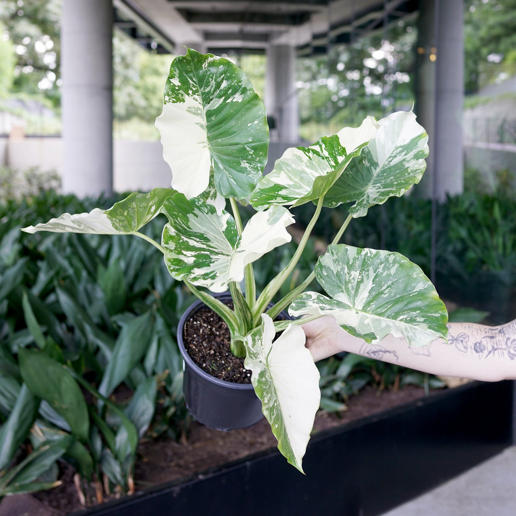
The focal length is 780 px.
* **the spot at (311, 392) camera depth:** 1.029 meters
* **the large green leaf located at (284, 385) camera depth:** 1.059 meters
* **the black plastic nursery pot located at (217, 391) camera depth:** 1.211 meters
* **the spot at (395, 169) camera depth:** 1.203 meters
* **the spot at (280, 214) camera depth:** 1.027 meters
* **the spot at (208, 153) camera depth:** 1.135 meters
